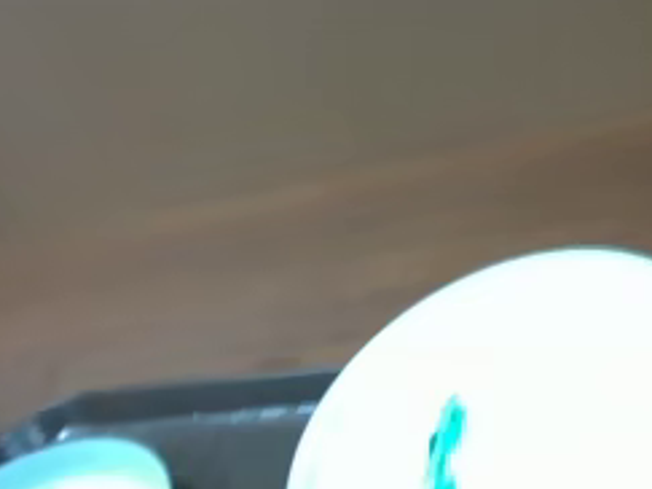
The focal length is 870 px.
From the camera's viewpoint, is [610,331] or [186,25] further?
[186,25]

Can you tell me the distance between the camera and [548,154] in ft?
1.929

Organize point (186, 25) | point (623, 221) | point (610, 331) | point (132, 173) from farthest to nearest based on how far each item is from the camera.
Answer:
point (132, 173) → point (186, 25) → point (623, 221) → point (610, 331)

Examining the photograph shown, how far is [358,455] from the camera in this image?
370mm

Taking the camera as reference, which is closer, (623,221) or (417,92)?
(623,221)

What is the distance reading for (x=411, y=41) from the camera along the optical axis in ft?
1.999

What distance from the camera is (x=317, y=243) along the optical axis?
61.8cm

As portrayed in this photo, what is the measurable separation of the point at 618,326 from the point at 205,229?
0.438m

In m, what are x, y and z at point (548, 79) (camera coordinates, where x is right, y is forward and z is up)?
(0.154, 0.584, 0.114)

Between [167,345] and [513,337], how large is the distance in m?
0.267

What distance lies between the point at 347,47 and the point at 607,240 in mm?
257

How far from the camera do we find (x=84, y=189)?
0.809 metres

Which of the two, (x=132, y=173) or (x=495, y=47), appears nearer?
(x=495, y=47)

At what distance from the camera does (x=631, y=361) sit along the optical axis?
0.338 metres

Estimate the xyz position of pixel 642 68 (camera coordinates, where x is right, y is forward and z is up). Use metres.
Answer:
(0.211, 0.553, 0.118)

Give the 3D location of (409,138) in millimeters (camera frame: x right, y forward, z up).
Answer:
(64, 654, 80)

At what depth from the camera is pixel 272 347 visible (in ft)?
1.696

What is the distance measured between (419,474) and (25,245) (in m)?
0.616

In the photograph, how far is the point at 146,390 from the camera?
0.501 metres

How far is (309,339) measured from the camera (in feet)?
1.668

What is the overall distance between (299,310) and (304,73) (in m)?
0.202

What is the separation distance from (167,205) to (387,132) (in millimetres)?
224

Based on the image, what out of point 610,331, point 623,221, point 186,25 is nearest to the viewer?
point 610,331
